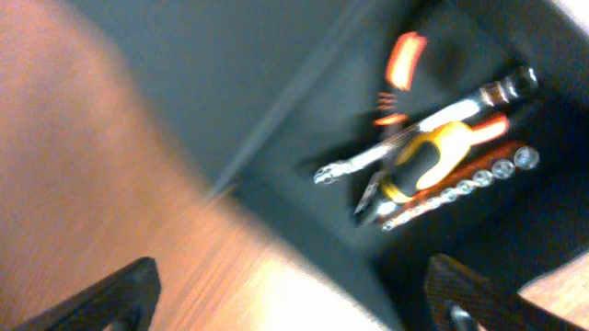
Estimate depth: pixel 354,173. Its depth is about 25.8 centimeters.
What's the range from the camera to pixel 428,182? Somewhere near 21.4 centimeters.
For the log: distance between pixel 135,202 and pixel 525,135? Around 35.5 centimeters, point to point.
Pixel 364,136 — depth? It's about 24.8 centimeters away.
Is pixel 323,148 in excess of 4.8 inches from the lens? yes
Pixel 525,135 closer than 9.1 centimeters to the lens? no
